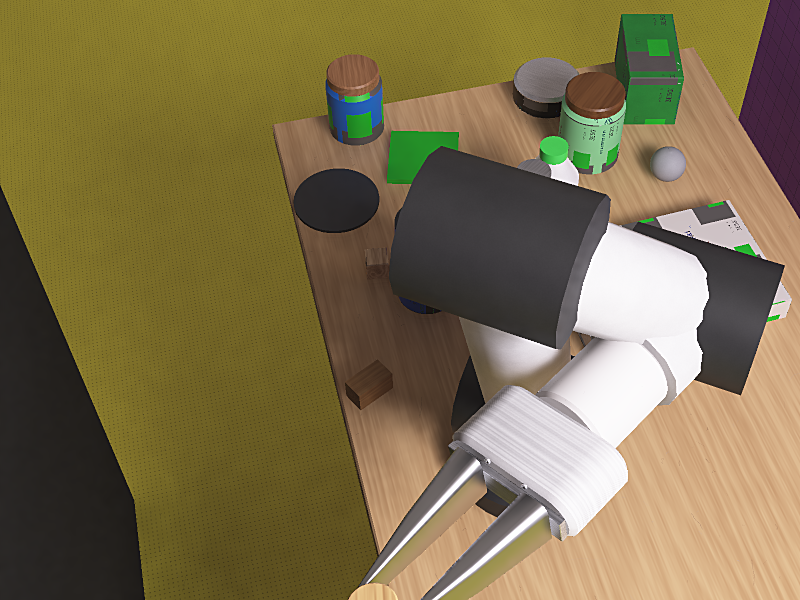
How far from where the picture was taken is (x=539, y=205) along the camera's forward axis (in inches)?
28.14

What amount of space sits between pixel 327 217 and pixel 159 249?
46.57 inches

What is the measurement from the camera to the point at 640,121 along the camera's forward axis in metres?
1.457

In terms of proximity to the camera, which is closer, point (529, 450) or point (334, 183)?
point (529, 450)

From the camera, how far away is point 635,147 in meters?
1.437

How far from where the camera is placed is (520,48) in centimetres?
285.0

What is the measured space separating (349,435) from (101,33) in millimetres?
2042

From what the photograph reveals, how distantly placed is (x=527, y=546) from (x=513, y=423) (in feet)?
0.288

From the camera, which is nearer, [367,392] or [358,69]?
[367,392]

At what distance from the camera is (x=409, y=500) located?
1143 mm

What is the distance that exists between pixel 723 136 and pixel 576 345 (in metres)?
0.380

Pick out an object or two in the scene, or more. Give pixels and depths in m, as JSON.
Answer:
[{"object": "block", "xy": [369, 384], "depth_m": 1.198}, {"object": "jar", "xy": [354, 100], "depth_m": 1.390}]

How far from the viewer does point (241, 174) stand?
2610 mm

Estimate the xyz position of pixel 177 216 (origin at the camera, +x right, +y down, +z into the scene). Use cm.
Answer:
(-48.3, -18.1, 253.6)

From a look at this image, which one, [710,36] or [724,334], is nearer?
[724,334]

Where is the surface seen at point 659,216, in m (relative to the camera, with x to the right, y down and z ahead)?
(0.294, -0.095, 1.323)

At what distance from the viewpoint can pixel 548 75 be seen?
4.830 ft

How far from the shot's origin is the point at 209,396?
2240 millimetres
